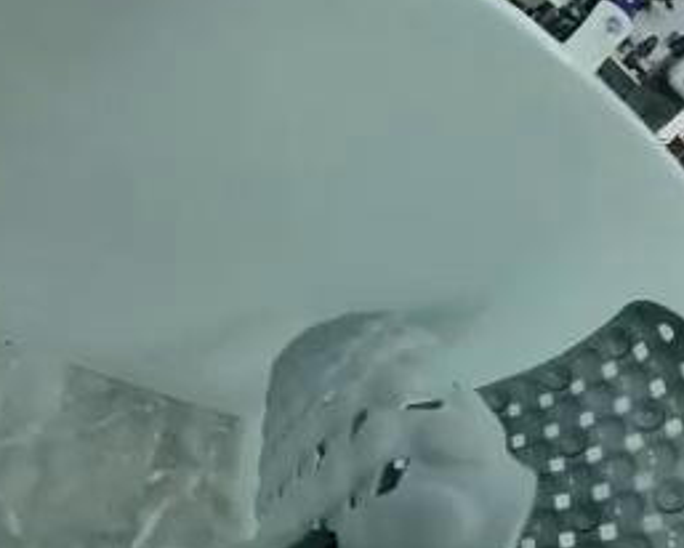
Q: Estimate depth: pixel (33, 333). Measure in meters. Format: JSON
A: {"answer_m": 0.443}
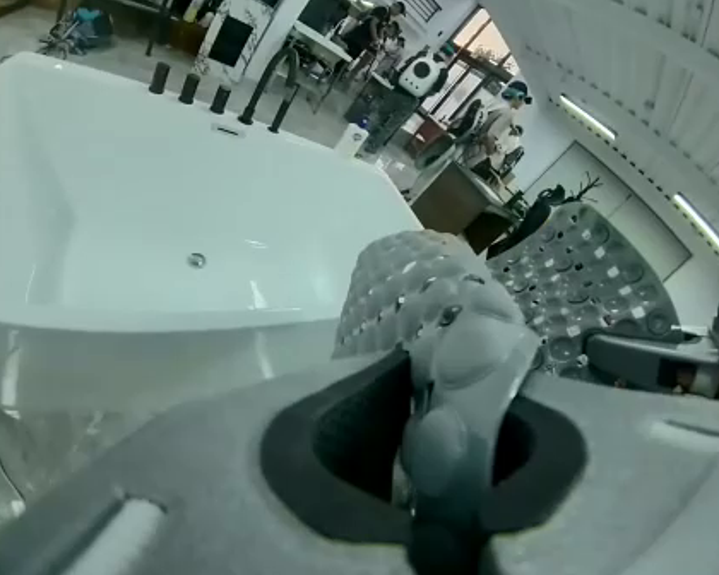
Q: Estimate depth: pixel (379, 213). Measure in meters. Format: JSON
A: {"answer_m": 0.925}
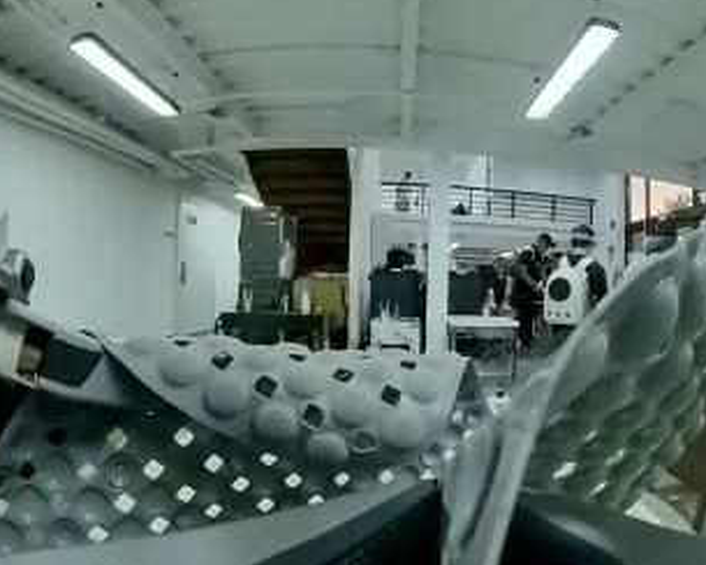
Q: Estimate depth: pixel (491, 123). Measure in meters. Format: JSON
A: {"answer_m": 3.036}
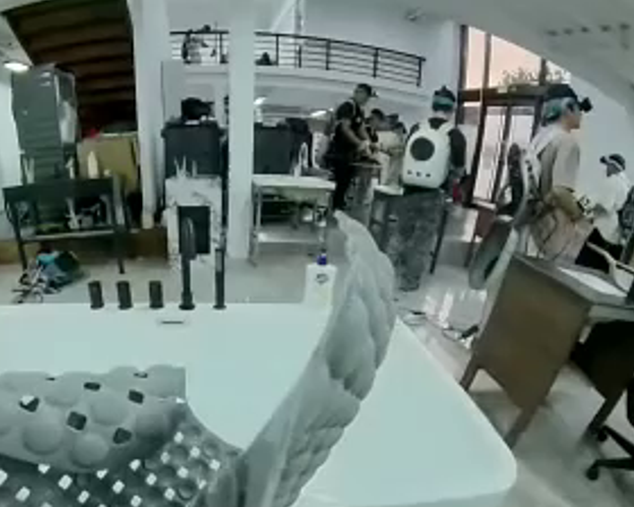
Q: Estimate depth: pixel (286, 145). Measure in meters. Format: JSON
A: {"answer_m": 3.310}
